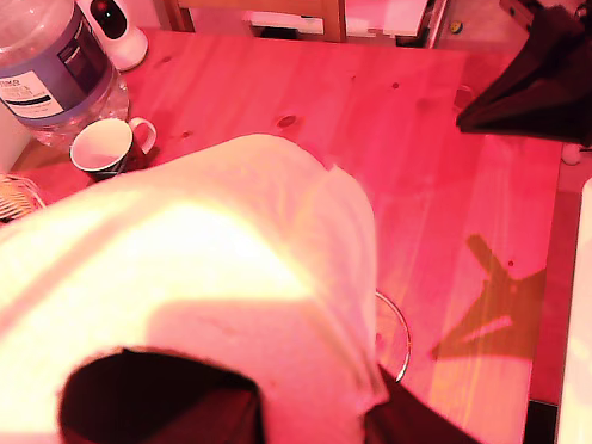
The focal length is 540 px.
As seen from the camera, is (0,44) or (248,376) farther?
(0,44)

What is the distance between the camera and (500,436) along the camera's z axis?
49.5 centimetres

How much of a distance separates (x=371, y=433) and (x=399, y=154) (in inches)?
24.17

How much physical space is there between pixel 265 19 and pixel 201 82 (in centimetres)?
62.4

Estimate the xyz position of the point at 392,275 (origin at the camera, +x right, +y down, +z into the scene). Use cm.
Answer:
(10.7, 5.9, 59.9)

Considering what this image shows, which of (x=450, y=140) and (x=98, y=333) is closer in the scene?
(x=98, y=333)

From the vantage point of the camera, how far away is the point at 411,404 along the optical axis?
9.6 centimetres

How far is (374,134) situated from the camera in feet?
2.324

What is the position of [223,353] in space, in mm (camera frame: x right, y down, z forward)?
(-13, 24, 98)

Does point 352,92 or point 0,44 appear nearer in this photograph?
point 0,44

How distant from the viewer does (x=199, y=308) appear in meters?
0.095

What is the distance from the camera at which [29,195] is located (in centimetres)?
60.7

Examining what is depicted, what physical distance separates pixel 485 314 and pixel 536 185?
0.172 metres

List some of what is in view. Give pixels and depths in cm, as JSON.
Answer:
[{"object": "paper towel roll", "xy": [173, 339], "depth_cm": 9.7}]

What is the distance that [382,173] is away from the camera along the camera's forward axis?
67.3 centimetres

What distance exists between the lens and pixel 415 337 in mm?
558

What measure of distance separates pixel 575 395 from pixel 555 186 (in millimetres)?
236

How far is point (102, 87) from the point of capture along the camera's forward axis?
73.7 cm
